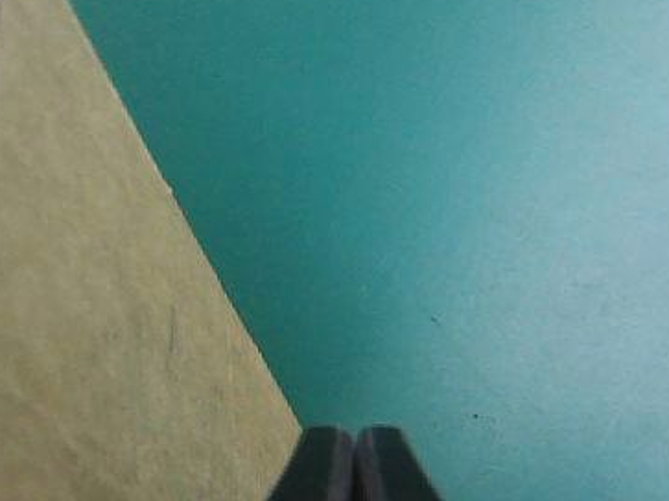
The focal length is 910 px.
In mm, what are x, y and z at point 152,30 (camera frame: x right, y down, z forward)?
(-64, -77, 319)

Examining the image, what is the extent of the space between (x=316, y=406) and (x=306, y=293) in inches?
1.36

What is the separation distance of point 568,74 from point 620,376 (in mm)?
92

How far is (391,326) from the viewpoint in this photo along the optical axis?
27.0 cm

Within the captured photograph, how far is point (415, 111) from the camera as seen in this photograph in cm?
28.6

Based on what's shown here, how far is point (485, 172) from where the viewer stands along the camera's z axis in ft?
0.90

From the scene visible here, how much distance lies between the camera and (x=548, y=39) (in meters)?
0.28

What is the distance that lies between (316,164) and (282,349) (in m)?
0.06

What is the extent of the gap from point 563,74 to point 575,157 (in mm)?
27

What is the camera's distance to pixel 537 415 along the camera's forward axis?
0.25m

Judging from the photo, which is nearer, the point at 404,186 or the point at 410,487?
the point at 410,487

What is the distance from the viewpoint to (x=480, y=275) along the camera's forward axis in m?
0.27

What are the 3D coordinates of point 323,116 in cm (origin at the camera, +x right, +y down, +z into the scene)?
(-0.4, -4.3, 29.4)

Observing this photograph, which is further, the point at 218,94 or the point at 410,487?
the point at 218,94

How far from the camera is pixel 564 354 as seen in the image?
0.837 feet

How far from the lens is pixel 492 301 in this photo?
264mm

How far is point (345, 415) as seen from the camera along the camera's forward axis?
10.49 inches

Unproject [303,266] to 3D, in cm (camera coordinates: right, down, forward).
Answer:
(-1.0, 0.5, 28.2)

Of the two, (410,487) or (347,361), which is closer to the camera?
(410,487)

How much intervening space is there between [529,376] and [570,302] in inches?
0.95

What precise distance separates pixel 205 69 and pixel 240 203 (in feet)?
0.17
